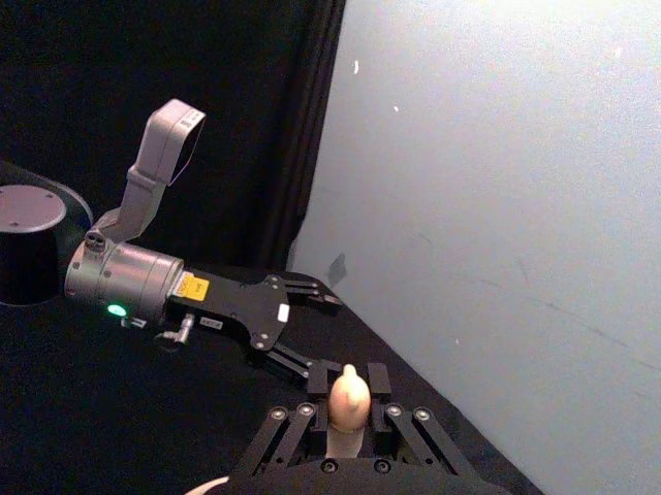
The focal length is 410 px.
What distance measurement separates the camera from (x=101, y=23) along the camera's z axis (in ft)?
2.430

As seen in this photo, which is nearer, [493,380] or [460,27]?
[493,380]

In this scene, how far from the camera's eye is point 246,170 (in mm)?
949

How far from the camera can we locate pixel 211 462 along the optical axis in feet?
1.115

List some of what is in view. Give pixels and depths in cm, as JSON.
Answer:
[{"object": "bear-head", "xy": [349, 396], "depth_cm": 14.3}]

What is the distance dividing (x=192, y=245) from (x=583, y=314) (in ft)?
2.605

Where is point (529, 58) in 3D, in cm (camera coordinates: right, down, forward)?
(24.2, -22.9, 48.7)

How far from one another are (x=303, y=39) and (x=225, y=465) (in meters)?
0.870

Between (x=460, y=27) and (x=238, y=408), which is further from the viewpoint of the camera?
(x=460, y=27)

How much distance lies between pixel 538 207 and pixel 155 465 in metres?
0.456

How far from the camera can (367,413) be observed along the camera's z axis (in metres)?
0.144

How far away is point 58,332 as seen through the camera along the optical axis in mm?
455

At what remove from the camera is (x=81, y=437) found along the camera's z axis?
330mm

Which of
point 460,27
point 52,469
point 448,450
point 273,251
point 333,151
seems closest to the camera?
point 448,450

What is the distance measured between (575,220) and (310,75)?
0.674m

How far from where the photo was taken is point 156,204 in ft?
0.946

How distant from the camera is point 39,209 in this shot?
0.991 ft

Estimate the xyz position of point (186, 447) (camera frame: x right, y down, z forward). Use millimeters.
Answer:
(-123, 173, 349)
